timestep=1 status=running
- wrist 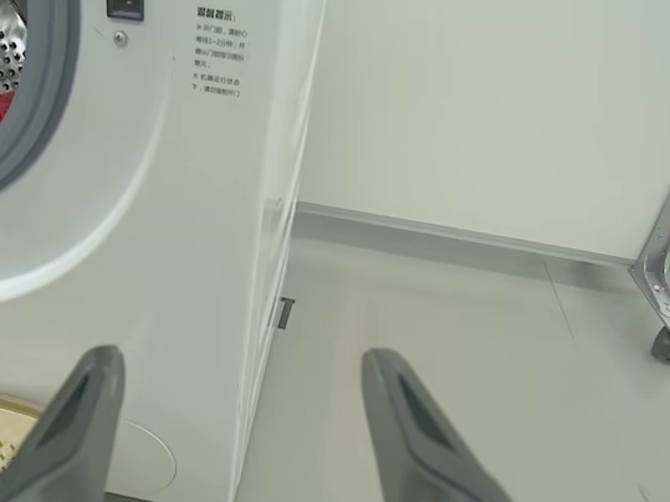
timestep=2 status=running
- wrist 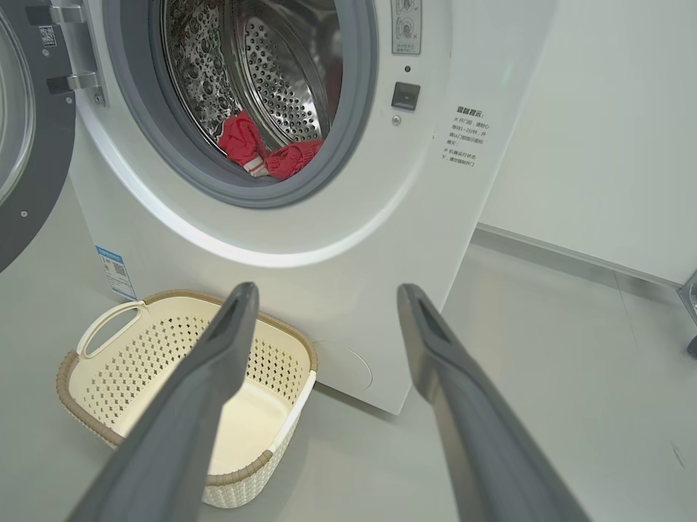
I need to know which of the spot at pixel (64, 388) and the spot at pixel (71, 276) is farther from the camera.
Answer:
the spot at pixel (71, 276)
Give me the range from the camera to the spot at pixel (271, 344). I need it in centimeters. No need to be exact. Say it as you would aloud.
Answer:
forty-nine centimetres
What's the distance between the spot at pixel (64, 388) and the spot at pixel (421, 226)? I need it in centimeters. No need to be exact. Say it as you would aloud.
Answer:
forty centimetres
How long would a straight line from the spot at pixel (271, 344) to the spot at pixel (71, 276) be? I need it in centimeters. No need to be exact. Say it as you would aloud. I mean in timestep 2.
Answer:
forty-eight centimetres
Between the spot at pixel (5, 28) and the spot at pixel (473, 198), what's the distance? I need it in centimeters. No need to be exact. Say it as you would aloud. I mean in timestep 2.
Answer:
forty-seven centimetres
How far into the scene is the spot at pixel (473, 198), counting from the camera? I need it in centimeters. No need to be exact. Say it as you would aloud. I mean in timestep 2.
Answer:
thirty-two centimetres
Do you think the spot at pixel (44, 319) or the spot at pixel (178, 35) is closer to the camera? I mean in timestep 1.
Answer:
the spot at pixel (178, 35)
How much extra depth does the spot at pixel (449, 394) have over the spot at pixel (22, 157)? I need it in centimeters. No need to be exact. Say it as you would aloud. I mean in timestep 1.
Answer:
forty centimetres
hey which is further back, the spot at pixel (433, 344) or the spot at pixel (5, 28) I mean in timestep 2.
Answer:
the spot at pixel (5, 28)
